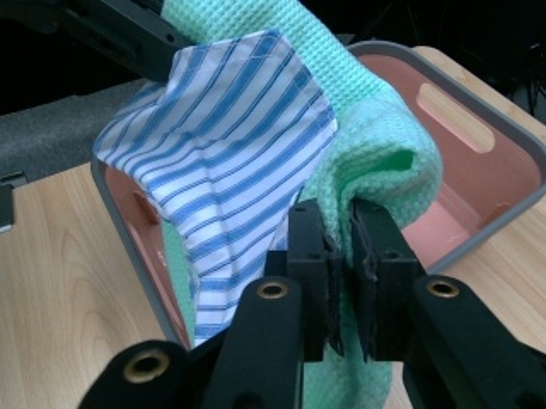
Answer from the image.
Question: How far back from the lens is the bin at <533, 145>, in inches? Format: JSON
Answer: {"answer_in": 9.8}

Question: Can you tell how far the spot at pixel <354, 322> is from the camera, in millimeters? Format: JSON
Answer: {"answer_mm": 86}

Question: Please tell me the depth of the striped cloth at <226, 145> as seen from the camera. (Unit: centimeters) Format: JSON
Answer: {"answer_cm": 14.3}

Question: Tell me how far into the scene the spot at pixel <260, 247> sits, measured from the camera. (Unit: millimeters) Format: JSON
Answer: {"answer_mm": 109}

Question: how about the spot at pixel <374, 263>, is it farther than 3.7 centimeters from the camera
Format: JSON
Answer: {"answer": true}

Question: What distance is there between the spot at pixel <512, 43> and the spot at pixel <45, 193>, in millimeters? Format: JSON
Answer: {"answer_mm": 1519}

